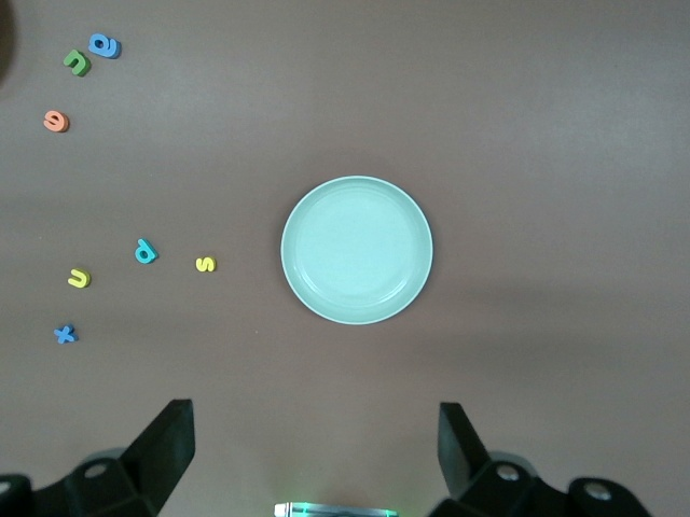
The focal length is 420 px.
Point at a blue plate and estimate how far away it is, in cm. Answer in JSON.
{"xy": [356, 247], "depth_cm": 56.4}
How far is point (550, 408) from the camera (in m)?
0.608
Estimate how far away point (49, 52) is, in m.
0.529
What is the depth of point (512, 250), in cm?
56.5
